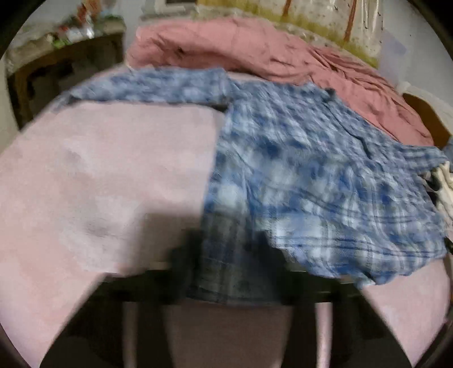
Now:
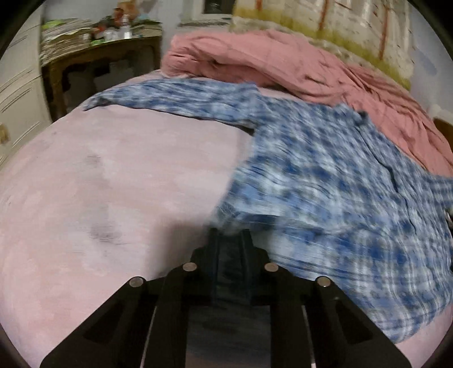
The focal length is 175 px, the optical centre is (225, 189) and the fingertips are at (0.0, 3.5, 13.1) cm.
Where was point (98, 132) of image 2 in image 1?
[72, 130]
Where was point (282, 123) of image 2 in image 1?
[254, 101]
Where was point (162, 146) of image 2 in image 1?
[139, 134]
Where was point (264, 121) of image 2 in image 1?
[237, 99]
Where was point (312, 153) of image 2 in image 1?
[285, 127]
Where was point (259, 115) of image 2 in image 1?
[231, 94]
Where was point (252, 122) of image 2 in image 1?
[226, 100]
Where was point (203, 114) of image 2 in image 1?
[176, 100]
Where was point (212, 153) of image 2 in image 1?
[190, 135]
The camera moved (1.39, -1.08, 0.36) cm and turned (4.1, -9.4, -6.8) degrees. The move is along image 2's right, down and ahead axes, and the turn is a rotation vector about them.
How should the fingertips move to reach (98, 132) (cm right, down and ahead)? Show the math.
Same point in image 1: (72, 130)
Lens distortion: too large to triangulate
Depth by eye ≈ 22.2 cm
Right of the camera ≈ -21.2 cm
Down from the camera ≈ -9.4 cm
From the fingertips = (right, down, depth) - fingertips = (-21.2, -9.4, 22.2) - (0.0, 3.5, 13.1) = (-21.2, -12.9, 9.1) cm
Would the fingertips close on that exact spot? no
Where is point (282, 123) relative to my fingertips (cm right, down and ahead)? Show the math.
Same point in image 1: (254, 101)
Lens distortion: too large to triangulate
Depth by eye ≈ 26.6 cm
Right of the camera ≈ 9.6 cm
Down from the camera ≈ -11.0 cm
From the fingertips = (right, down, depth) - fingertips = (9.6, -11.0, 26.6) - (0.0, 3.5, 13.1) = (9.6, -14.5, 13.5) cm
Would the fingertips close on that exact spot? no
